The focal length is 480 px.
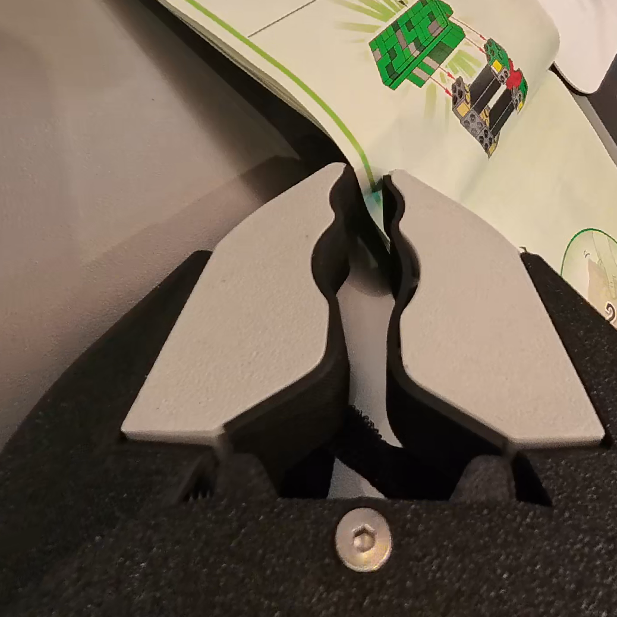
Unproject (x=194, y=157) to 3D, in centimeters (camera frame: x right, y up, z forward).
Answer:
(-3.1, 4.4, 13.3)

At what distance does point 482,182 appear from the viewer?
18.7 centimetres

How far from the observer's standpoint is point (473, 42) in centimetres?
16.5

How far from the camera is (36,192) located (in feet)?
0.377

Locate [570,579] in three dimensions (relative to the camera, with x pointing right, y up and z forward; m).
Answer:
(0.026, -0.025, 0.051)

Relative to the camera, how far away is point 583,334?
0.247ft

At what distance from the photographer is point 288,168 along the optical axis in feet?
0.481

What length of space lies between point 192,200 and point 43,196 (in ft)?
0.110

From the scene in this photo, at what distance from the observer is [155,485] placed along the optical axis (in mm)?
66

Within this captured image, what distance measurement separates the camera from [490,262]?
0.089 m

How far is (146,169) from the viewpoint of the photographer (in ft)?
0.415

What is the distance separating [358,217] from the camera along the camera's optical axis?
0.156m

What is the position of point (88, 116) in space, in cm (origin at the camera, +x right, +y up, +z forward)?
(-5.5, 5.0, 12.1)
